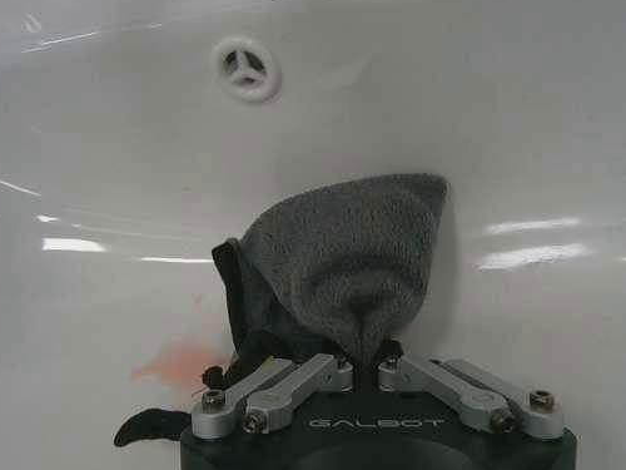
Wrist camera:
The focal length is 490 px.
**Give me the range from the camera to the spot at (82, 318). [cm]**
27 centimeters

**What's the straight distance from the spot at (92, 320) over to the spot at (498, 226)? [cm]**
21 centimeters

**Looking at this photo, would you say the spot at (92, 320) is nearer to the camera than the spot at (498, 226)?**
nope

**The spot at (389, 95) and the spot at (187, 212): which one is nearer to the camera?**
the spot at (389, 95)

**Which sits in front relative to the camera, the spot at (44, 35) or the spot at (625, 356)?**
the spot at (625, 356)

**Give me the direct distance from the spot at (44, 35) to the spot at (625, 356). [cm]**
29 centimeters

